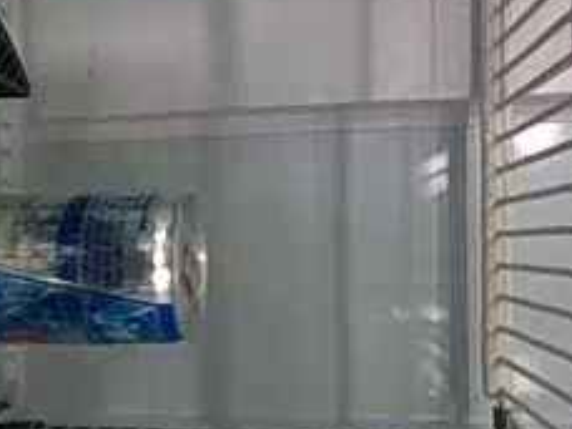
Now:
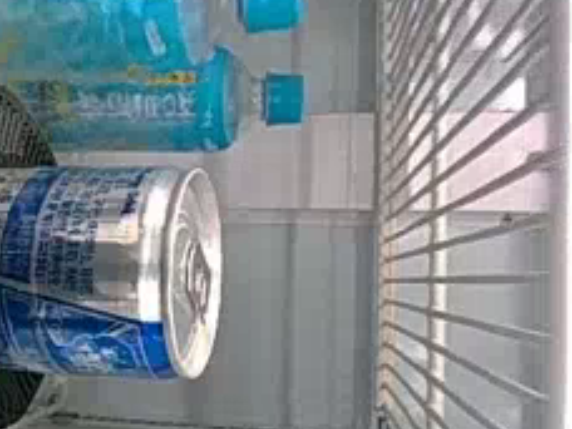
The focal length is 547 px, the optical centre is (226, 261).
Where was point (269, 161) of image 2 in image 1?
[309, 33]
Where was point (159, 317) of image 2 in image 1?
moved
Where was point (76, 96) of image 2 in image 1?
out of view
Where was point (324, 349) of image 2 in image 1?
[400, 311]
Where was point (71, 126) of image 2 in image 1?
out of view
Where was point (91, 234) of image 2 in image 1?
moved
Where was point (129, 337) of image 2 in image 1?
moved
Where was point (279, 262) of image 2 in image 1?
[329, 185]
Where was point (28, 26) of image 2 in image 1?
out of view
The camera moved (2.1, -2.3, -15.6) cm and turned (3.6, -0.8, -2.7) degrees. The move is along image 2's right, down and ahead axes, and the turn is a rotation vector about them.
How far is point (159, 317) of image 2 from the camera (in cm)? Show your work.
Same point in image 1: it moved, so can't triangulate
Depth ≈ 11.9 cm
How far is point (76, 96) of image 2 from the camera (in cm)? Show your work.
Same point in image 1: out of view, so can't triangulate
Depth ≈ 33.0 cm
